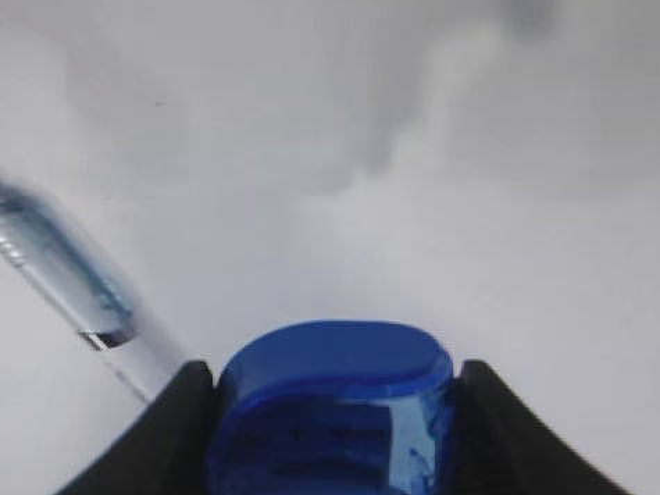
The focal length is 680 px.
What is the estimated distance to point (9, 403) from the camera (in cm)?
20.9

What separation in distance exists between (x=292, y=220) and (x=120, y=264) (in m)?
0.05

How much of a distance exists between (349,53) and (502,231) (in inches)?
2.50

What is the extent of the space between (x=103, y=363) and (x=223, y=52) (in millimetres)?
98

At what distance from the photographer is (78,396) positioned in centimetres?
20.8

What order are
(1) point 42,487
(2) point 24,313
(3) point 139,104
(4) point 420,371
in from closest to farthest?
(4) point 420,371
(3) point 139,104
(2) point 24,313
(1) point 42,487

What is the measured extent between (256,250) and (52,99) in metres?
0.07

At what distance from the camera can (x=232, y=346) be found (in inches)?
7.92

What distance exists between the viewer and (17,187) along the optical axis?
0.18m

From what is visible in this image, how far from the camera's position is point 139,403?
0.21 metres

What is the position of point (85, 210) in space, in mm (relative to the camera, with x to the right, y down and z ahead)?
(-67, -10, 187)

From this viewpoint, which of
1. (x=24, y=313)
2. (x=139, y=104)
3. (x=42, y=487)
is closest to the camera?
(x=139, y=104)

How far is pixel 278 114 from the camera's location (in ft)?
0.58

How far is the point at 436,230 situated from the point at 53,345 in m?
0.12

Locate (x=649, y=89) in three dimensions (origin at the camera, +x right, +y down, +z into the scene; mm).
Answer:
(81, -40, 172)

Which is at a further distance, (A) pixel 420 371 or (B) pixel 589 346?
(B) pixel 589 346

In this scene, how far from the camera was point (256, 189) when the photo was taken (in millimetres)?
184

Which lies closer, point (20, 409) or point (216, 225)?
point (216, 225)

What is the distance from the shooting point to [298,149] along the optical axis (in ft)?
0.59

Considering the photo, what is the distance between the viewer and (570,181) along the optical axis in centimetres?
18.1

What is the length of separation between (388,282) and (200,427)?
0.10 metres

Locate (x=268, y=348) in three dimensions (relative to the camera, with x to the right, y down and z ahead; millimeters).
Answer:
(-10, 16, 107)

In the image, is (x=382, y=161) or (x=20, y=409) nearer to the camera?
(x=382, y=161)
